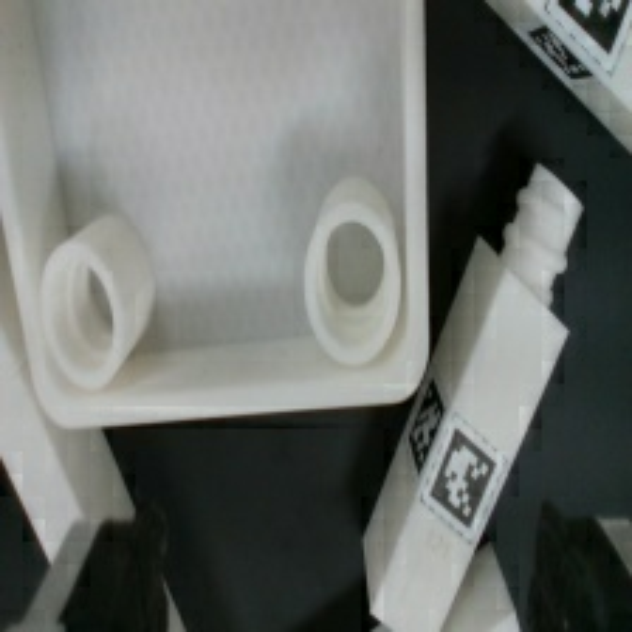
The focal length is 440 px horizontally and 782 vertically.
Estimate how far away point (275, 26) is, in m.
0.18
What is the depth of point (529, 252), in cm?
18.0
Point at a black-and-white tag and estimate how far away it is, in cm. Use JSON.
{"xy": [461, 478], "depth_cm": 18.5}
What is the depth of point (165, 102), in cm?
18.1
